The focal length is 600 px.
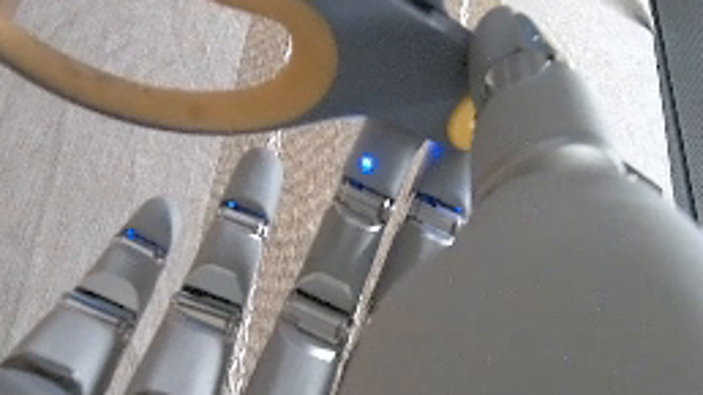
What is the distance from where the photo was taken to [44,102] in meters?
0.606

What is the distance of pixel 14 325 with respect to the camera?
0.493 metres

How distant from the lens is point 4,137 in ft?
1.881

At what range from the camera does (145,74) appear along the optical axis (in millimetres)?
661

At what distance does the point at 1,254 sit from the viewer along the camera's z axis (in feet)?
1.700

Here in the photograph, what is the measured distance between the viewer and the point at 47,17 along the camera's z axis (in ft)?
2.164

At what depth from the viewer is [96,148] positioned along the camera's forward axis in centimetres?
59.9

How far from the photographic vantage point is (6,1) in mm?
620
